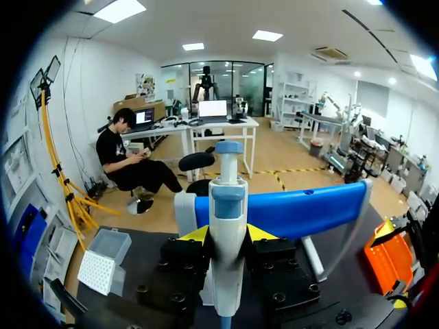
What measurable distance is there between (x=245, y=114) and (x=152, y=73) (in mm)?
4090

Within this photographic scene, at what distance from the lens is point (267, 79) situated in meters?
4.61

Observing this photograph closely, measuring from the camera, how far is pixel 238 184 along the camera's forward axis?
0.09 m

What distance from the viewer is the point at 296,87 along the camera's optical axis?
359.8cm

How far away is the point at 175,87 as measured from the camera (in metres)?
4.58

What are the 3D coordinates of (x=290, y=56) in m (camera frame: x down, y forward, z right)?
(-3.495, 3.057, 1.938)

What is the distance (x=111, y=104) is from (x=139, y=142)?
1.10m

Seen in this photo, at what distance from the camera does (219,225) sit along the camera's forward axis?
0.270 ft

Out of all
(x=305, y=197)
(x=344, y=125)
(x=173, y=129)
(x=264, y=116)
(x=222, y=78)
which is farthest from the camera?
(x=264, y=116)

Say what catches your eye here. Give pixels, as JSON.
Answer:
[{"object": "white tip box", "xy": [99, 263]}]

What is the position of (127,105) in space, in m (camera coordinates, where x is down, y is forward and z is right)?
(-1.329, 2.221, -1.986)

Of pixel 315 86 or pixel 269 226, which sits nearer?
pixel 269 226

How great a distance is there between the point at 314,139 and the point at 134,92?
4.39 m

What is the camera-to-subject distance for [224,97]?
196.41 inches

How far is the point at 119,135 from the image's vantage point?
1.08 m

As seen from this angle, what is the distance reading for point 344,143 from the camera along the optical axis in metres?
1.98

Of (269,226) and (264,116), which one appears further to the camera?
(264,116)

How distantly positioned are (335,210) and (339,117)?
2731mm
